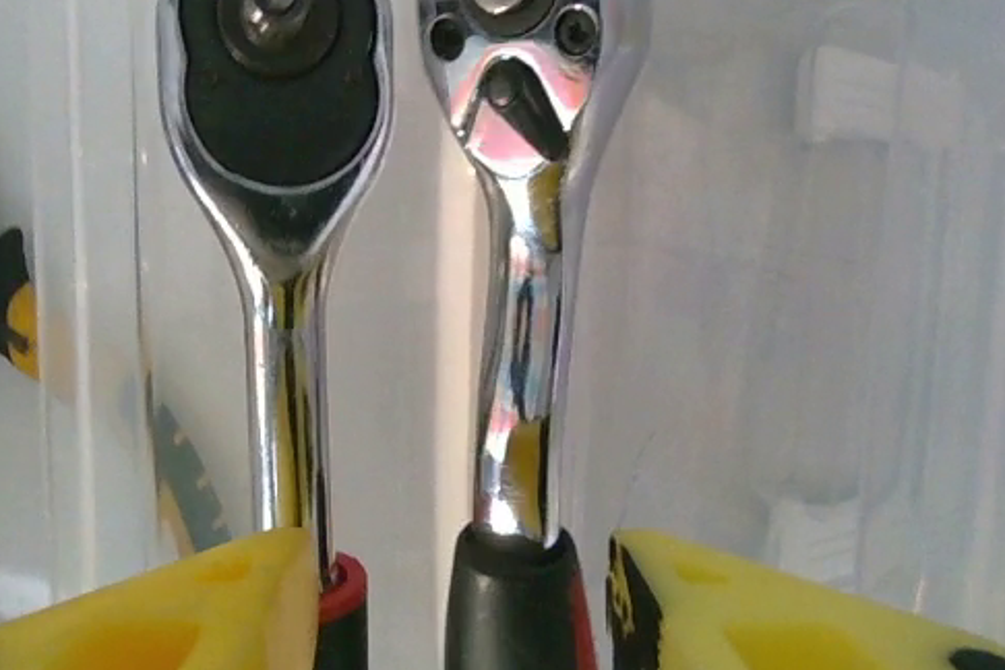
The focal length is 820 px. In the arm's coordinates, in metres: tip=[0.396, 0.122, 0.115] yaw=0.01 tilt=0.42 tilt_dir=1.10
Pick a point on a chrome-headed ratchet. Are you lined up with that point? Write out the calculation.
Chrome-headed ratchet: pixel (511, 139)
Going straight down, the gripper lands at: (438, 518)
Offset right in the image ≈ 0.007 m
Offset up in the image ≈ 0.050 m
Image right, in the arm's axes = (cos(yaw), sin(yaw)) = (cos(0.01), sin(0.01)) = (1.000, 0.010)
Image up, in the arm's axes = (-sin(yaw), cos(yaw)) = (-0.010, 1.000)
Move = offset right × image right + offset up × image up = 0.007 × (1.000, 0.010) + 0.050 × (-0.010, 1.000) = (0.007, 0.050) m
Goal = tip + move = (0.396, 0.122) + (0.007, 0.050) = (0.403, 0.172) m
Distance to move = √(0.007² + 0.050²) = 0.050 m
Lined up (within 0.02 m)? 0.050 ≥ 0.02, so no
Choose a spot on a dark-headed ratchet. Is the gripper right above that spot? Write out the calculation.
Dark-headed ratchet: pixel (278, 77)
Going straight down, the gripper lands at: (438, 518)
Offset right in the image ≈ -0.018 m
Offset up in the image ≈ 0.057 m
Image right, in the arm's axes = (cos(yaw), sin(yaw)) = (cos(0.01), sin(0.01)) = (1.000, 0.010)
Image up, in the arm's axes = (-sin(yaw), cos(yaw)) = (-0.010, 1.000)
Move = offset right × image right + offset up × image up = -0.018 × (1.000, 0.010) + 0.057 × (-0.010, 1.000) = (-0.019, 0.057) m
Goal = tip + move = (0.396, 0.122) + (-0.019, 0.057) = (0.377, 0.179) m
Distance to move = √((-0.019)² + 0.057²) = 0.060 m
Lined up (within 0.02 m)? 0.060 ≥ 0.02, so no
